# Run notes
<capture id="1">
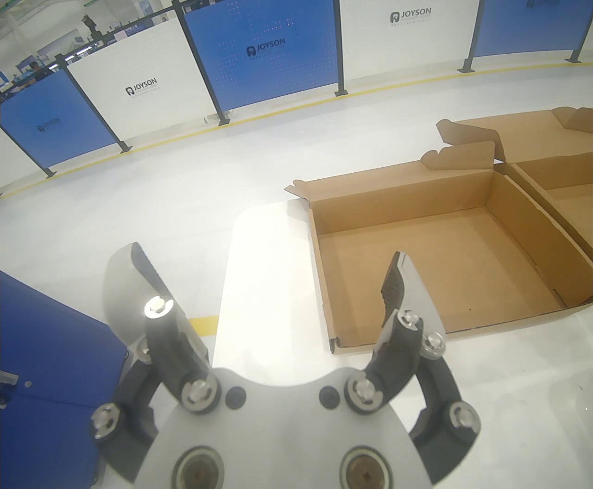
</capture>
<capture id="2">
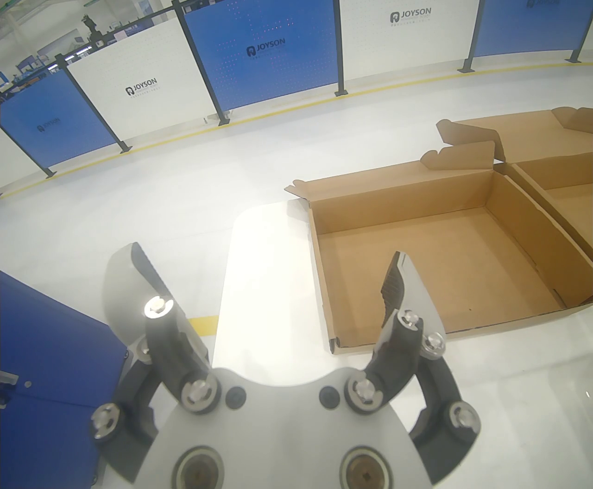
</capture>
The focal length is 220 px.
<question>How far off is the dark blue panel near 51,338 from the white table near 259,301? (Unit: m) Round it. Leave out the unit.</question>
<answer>0.9</answer>
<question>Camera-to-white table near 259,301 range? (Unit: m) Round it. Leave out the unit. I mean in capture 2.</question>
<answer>0.4</answer>
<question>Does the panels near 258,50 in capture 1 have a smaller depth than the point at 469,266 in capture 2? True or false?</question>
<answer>False</answer>
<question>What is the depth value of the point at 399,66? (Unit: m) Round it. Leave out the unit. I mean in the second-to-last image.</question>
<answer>2.5</answer>
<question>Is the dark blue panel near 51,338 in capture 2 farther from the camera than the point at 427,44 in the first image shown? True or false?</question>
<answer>False</answer>
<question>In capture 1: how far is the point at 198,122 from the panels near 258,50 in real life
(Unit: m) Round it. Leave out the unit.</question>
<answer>1.2</answer>
